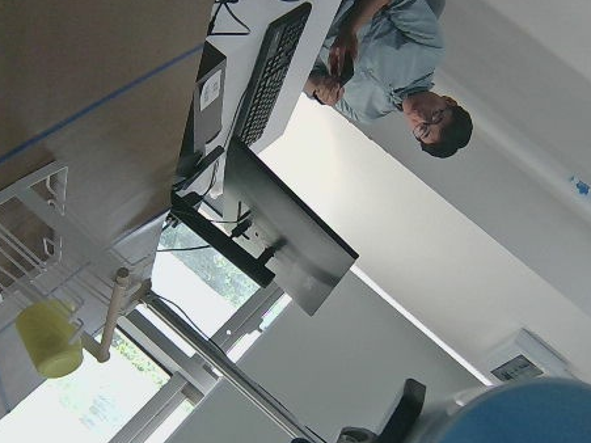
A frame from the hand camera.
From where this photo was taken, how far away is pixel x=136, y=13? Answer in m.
It's roughly 0.678 m from the lens.
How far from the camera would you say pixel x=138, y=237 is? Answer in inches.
Estimated at 45.6 in.
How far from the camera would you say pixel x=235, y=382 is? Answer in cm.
139.5 cm or so.
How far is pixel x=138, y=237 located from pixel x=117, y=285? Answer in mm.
~487 mm
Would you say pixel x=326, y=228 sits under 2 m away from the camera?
Yep.
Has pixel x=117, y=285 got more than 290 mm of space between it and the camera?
Yep.
